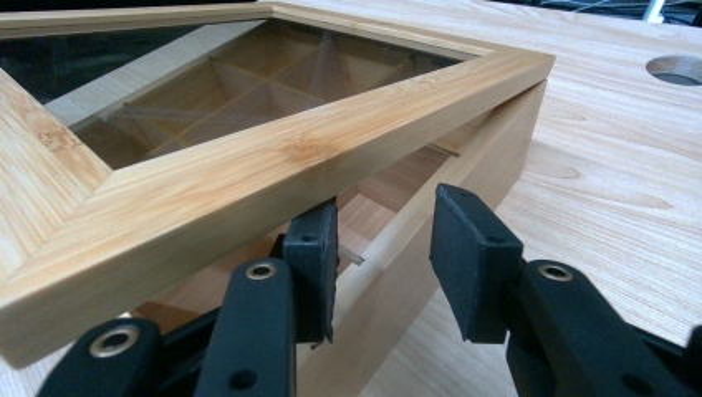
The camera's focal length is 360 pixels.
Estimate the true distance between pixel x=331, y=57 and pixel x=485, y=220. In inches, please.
9.0
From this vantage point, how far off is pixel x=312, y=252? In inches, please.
2.8
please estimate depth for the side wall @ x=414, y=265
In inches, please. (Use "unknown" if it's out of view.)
6.0
